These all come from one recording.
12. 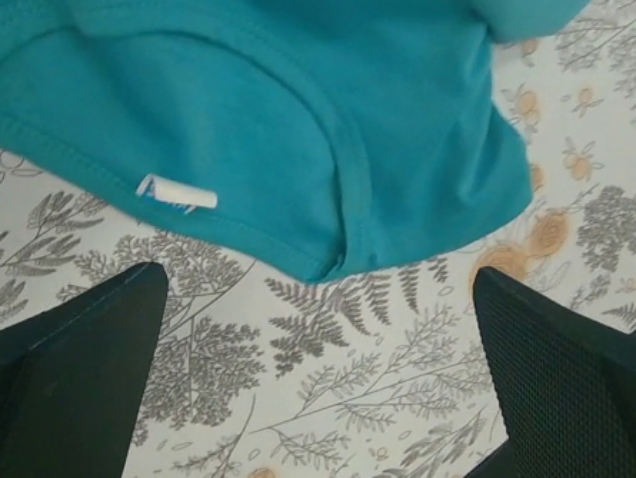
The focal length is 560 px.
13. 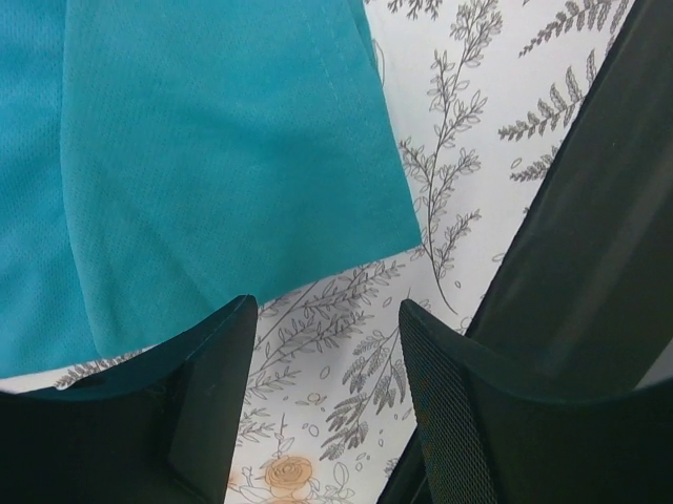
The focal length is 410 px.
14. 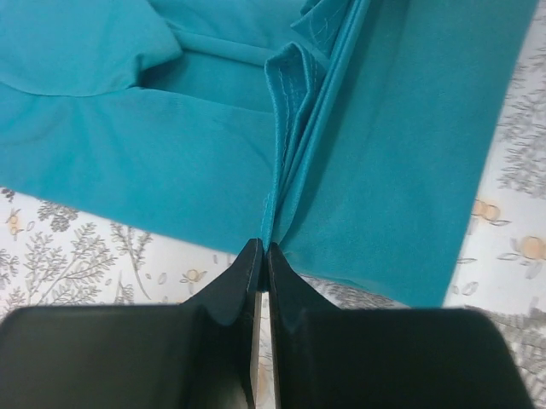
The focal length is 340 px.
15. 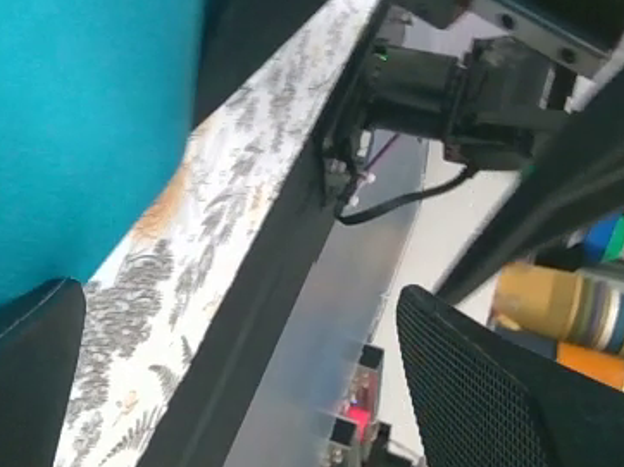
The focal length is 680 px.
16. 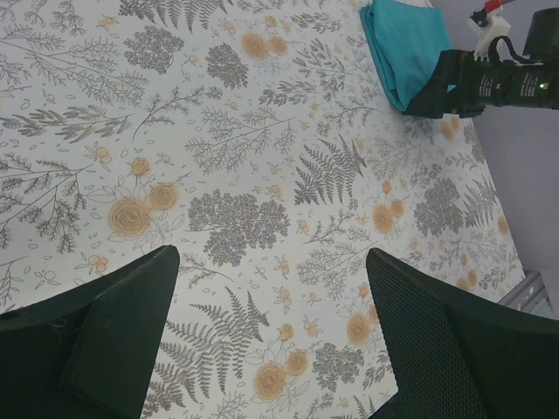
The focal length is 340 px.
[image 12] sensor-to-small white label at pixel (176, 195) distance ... 220 millimeters
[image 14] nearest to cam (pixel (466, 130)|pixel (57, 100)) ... Pixel (466, 130)
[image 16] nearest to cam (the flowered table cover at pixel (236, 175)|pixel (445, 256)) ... The flowered table cover at pixel (236, 175)
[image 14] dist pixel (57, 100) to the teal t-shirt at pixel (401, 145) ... 243 millimeters
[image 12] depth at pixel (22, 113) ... 201 millimeters
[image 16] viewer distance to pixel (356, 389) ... 446 millimeters
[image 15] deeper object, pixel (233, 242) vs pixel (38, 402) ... Pixel (233, 242)
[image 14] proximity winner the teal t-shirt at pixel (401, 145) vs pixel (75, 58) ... The teal t-shirt at pixel (401, 145)
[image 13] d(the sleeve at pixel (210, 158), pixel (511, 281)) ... 144 millimeters
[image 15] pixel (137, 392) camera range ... 276 millimeters
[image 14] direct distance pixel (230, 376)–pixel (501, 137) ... 214 millimeters
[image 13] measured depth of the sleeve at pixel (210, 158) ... 144 millimeters
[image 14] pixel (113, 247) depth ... 248 millimeters
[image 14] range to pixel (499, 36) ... 191 millimeters
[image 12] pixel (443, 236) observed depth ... 276 millimeters
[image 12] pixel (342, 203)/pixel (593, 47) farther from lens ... Pixel (593, 47)
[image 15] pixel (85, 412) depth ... 240 millimeters
